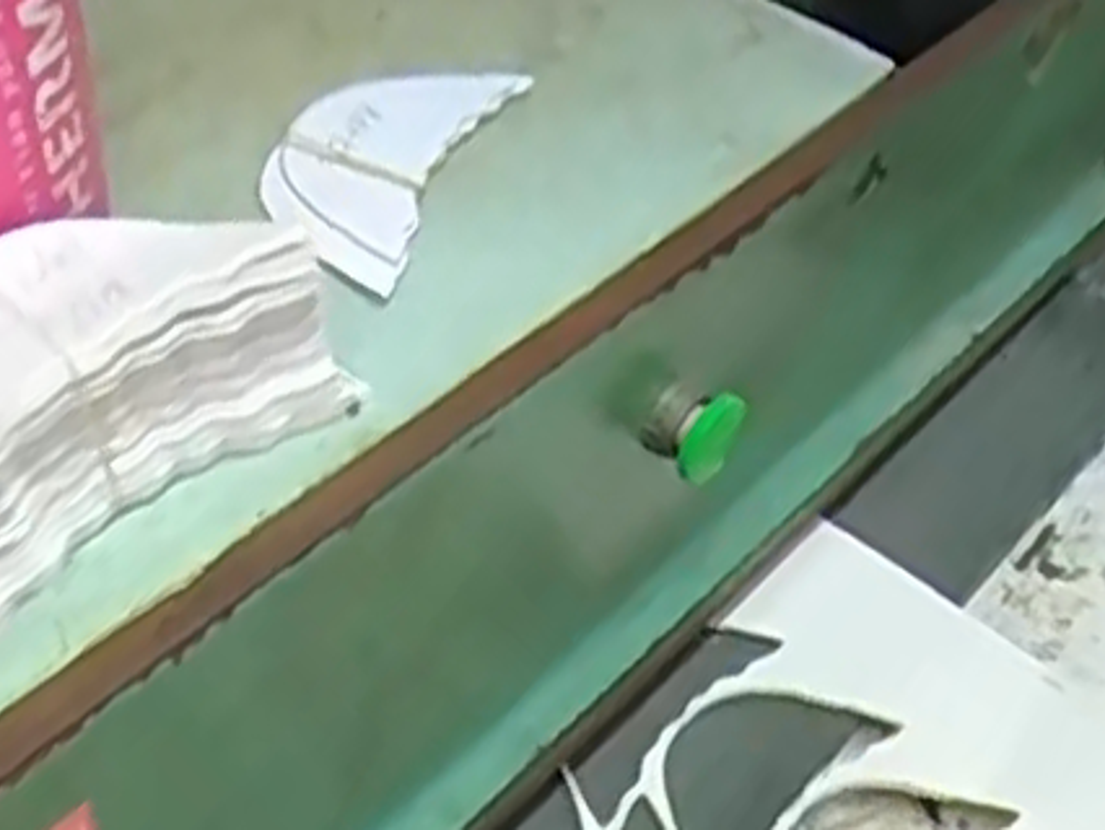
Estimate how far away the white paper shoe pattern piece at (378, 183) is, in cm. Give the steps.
Edges: (522, 74), (373, 295)
Actual size ~ 10.5 cm
Size in pixels = sqrt((522 - 373)**2 + (295 - 74)**2) = 267 px
Focal length ~ 1520 px
Distance = focal length * actual size / size in pixels = 1520 * 10.5 / 267 = 59.8 cm
